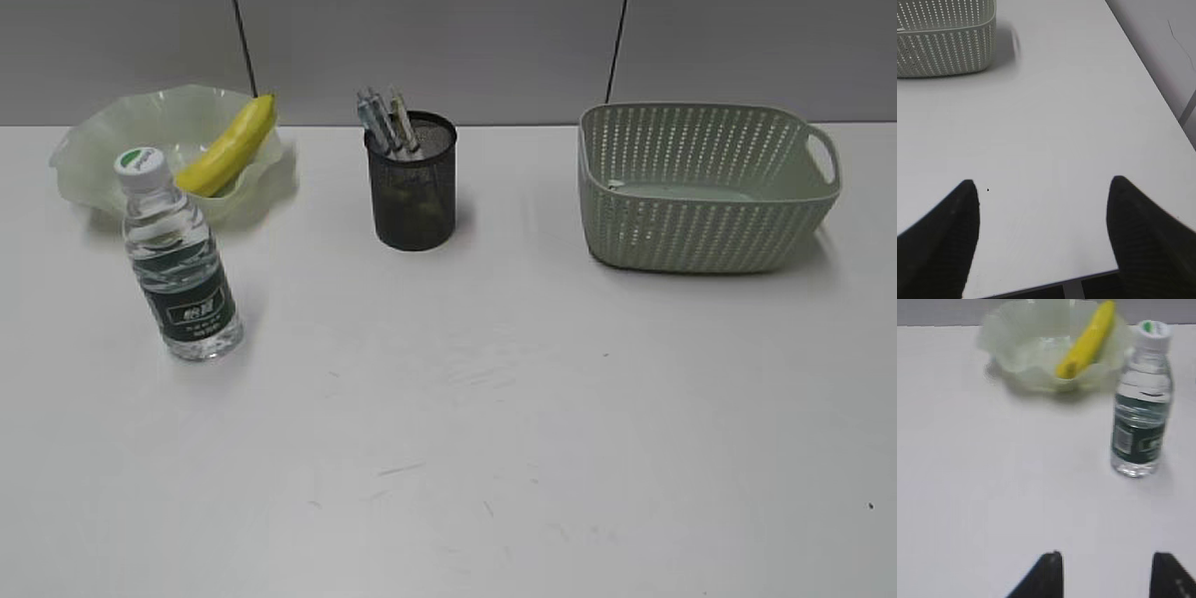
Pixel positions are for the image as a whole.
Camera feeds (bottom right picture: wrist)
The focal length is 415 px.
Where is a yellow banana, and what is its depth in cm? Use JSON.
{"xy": [1088, 340], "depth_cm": 58.2}
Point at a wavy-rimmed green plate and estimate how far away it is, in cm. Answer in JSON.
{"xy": [1016, 335], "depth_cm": 63.1}
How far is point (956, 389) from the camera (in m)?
0.56
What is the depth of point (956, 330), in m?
0.67
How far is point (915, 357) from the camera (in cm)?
60.9
